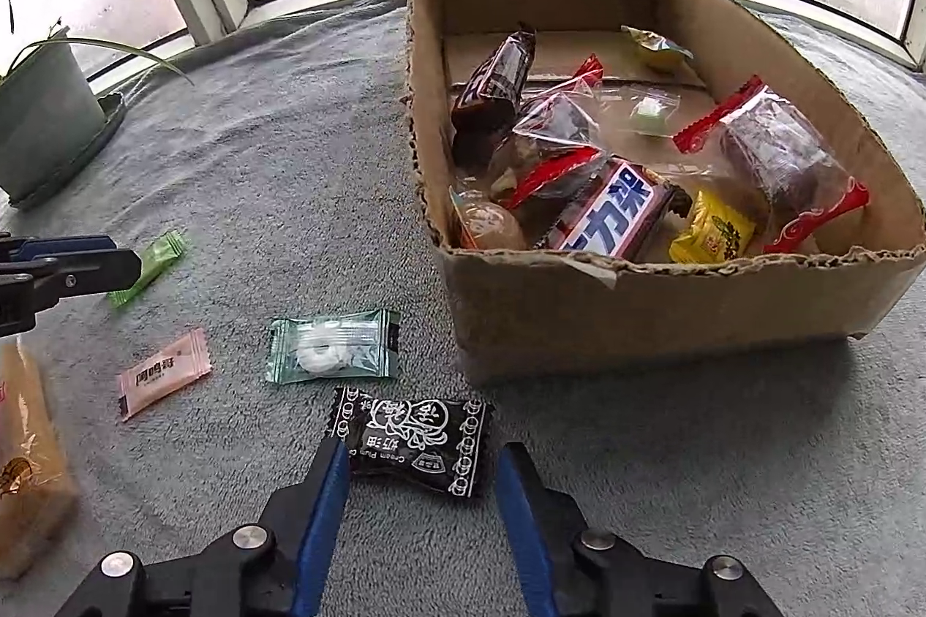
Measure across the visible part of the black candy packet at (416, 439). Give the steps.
Actual size ≈ 4.7 cm
Endpoints: (329, 423), (480, 451)
Size in the image = √((480 - 329)² + (451 - 423)²) = 154 px
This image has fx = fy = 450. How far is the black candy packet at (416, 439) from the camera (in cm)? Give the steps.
Depth = focal length × actual size / size in the image = 450 × 4.7 / 154 = 13.7 cm
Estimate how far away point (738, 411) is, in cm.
11.7
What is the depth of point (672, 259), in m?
0.131
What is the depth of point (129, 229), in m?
0.220
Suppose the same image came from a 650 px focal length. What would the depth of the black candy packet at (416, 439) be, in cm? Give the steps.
Depth = focal length × actual size / size in the image = 650 × 4.7 / 154 = 19.8 cm
